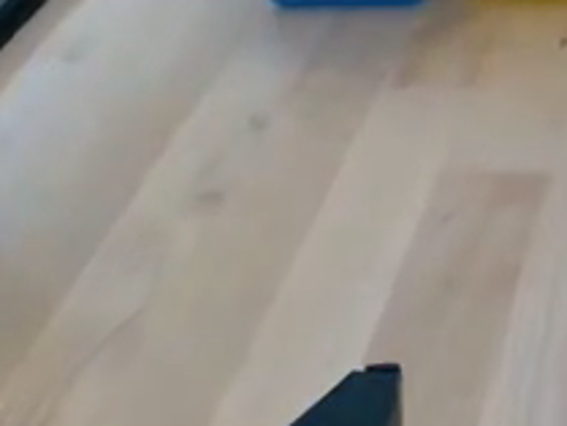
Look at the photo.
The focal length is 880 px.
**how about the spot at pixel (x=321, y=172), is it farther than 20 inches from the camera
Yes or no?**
No

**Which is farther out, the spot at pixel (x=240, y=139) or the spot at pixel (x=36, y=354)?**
The spot at pixel (x=240, y=139) is deeper.

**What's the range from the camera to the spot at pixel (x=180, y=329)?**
14.0 inches, roughly.

